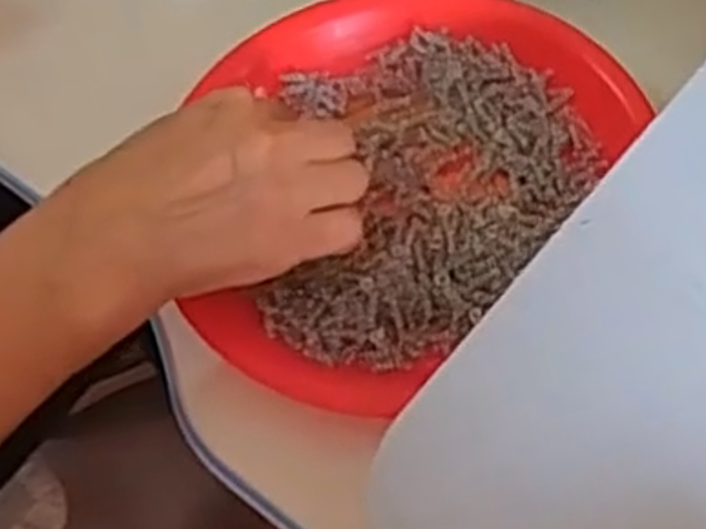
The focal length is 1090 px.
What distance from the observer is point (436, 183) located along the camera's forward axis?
518mm

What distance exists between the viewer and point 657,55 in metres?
0.557

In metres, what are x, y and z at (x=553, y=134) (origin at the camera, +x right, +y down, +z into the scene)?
(0.099, -0.064, 0.522)

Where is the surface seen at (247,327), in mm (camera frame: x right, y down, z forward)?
(-42, 25, 481)

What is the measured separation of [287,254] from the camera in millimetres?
438

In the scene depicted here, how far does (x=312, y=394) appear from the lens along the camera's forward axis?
0.464 meters

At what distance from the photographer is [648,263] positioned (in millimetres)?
415

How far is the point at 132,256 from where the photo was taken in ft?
1.357

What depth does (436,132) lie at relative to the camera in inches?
20.91

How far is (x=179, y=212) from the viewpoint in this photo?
0.423 metres

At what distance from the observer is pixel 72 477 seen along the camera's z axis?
106.2cm

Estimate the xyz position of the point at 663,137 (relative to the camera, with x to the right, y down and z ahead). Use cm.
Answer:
(12.8, -5.2, 43.3)
